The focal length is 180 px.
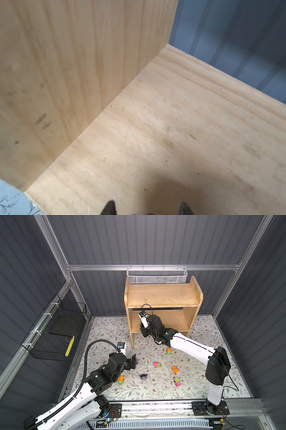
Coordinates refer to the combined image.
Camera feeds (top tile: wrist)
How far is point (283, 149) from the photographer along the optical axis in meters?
0.156

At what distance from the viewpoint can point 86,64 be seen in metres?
0.112

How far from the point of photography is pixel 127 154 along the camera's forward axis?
13.9 cm

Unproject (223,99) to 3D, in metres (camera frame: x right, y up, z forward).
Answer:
(0.082, 0.007, 0.181)

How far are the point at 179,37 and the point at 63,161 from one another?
0.383 metres

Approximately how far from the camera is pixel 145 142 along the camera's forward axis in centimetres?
14.6

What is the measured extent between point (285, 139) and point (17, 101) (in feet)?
0.675

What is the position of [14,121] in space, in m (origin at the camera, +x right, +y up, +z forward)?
(-0.061, -0.006, 0.088)

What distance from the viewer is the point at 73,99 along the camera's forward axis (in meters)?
0.118

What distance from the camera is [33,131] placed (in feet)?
0.334

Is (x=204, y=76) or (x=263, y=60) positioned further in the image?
(x=263, y=60)

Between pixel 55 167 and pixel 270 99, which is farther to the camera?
pixel 270 99

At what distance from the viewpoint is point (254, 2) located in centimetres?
30.5

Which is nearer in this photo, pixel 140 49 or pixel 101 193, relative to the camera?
pixel 101 193

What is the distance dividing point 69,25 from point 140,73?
0.354ft

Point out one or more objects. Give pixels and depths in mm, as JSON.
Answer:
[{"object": "side panel", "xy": [11, 48], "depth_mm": 70}]

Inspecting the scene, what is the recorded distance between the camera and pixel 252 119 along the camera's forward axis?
0.171m

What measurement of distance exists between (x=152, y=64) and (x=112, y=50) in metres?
0.079
